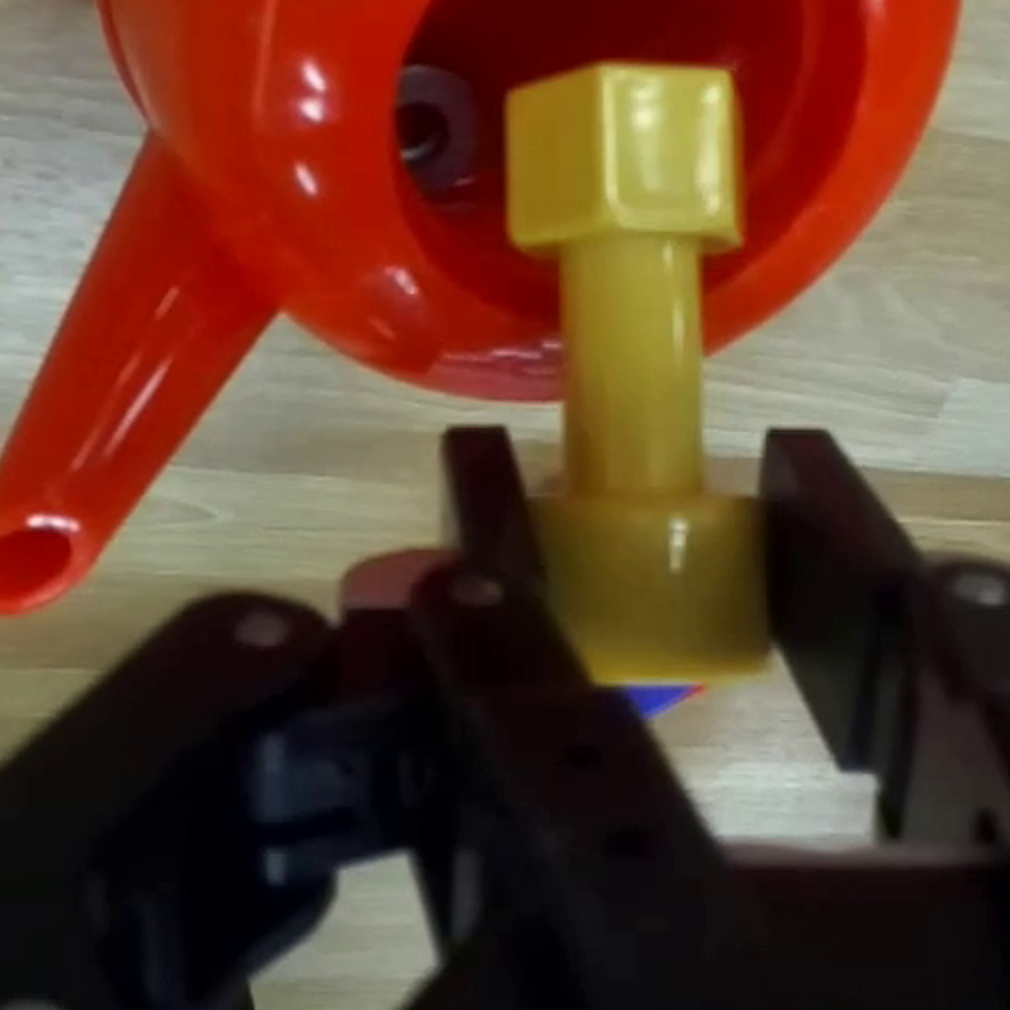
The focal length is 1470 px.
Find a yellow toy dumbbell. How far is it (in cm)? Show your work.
Position in the image: (635, 367)
Endpoints: (615, 62), (653, 681)
Size in the image = √((653 - 615)² + (681 - 62)²) = 620 px
Real size ≈ 6.6 cm
Distance from the camera = focal length · real size / size in the image = 1470 · 6.6 / 620 = 15.6 cm
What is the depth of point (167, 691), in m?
0.111
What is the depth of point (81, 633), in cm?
29.2
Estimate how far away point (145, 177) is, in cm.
18.4
